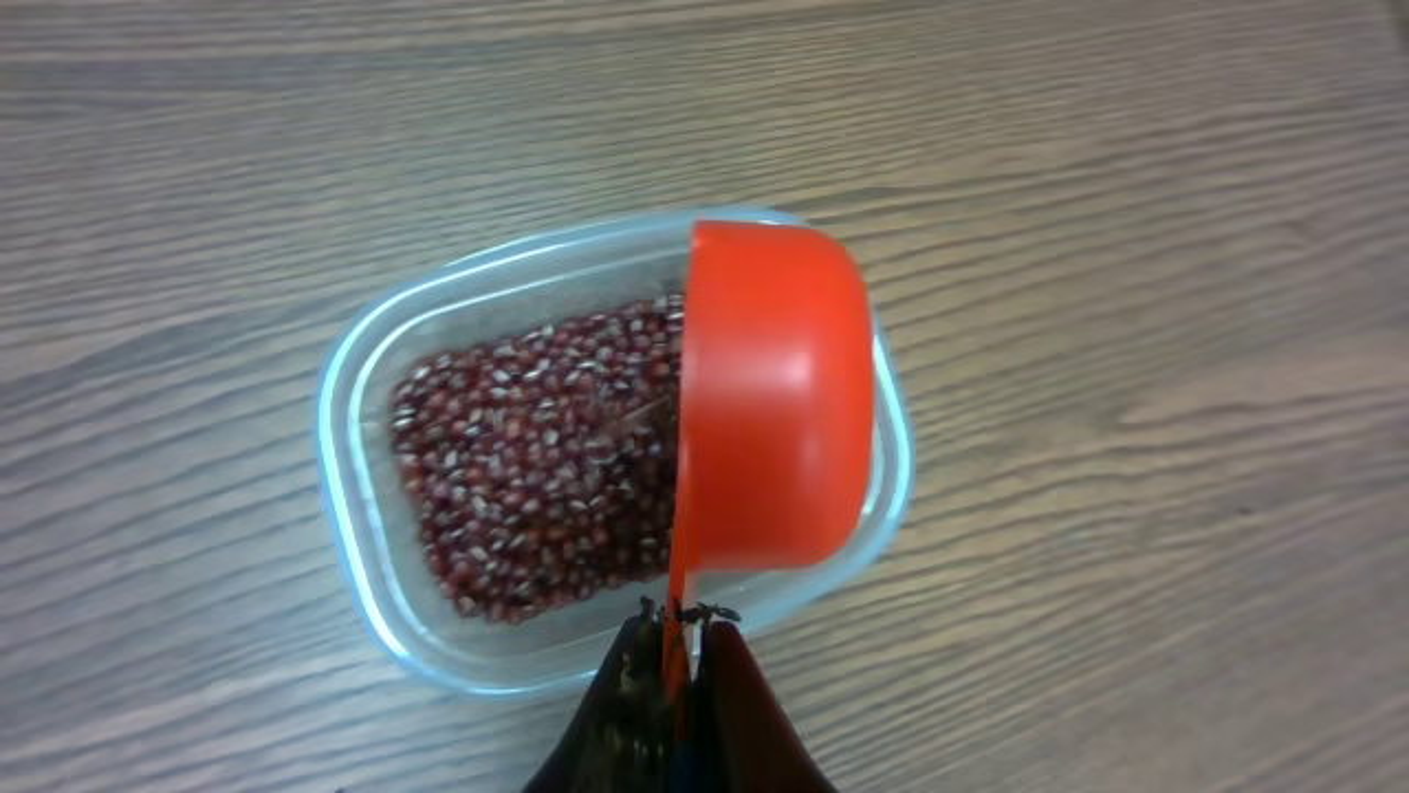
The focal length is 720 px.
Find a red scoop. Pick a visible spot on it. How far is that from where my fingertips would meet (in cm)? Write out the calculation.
Where the fingertips would meet: pixel (696, 655), depth ≈ 9.5 cm
Red scoop: pixel (771, 419), depth ≈ 10.0 cm
Forward = object depth - fingertip depth = 10.0 - 9.5 = 0.5 cm
Right of the fingertips ≈ 1.0 cm
Down from the fingertips ≈ -3.1 cm
Straight-line distance = sqrt(forward^2 + right^2 + down^2) = sqrt(0.5^2 + 1.0^2 + (-3.1)^2) = 3.3 cm
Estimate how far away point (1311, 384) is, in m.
0.340
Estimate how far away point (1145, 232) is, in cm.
33.2
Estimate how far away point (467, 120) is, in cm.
27.1
